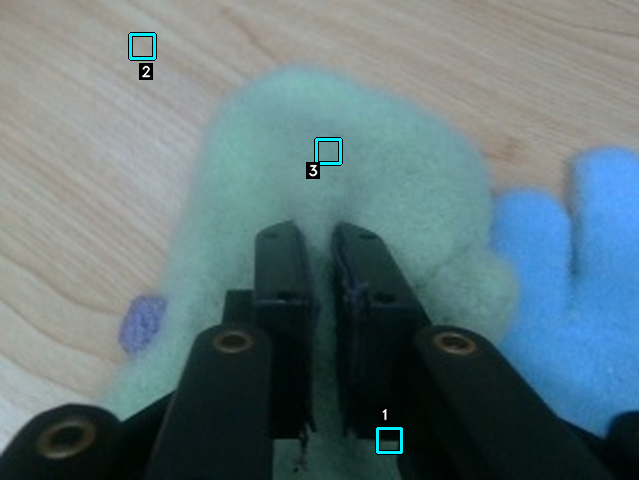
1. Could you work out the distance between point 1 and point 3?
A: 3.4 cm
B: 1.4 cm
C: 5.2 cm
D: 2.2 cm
C
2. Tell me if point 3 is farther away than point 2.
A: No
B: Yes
A
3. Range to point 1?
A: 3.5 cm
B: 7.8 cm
B
